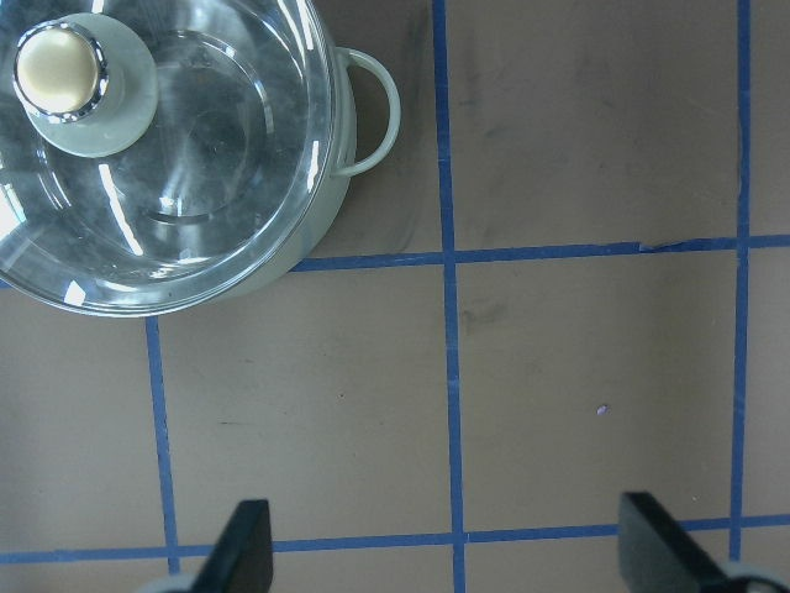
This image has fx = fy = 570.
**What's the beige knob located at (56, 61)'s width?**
My estimate is 3.6 cm.

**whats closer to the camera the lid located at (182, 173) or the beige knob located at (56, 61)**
The beige knob is closest.

